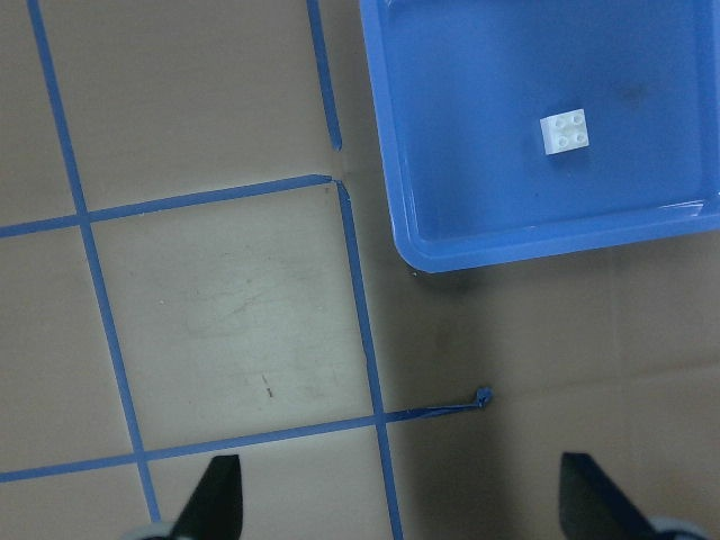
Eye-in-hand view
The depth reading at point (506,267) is 495 millimeters.
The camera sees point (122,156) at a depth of 475 millimeters.
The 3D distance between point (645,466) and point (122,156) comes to 592 millimeters.
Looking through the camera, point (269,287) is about 495 millimeters away.
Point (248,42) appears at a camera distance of 461 millimeters.
